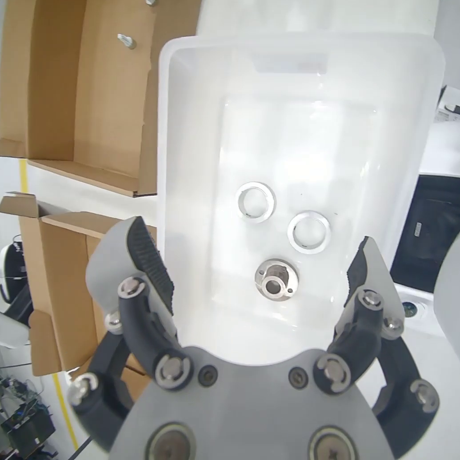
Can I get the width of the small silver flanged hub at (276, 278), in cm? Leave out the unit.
5.5
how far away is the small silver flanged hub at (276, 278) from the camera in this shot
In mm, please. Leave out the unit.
250
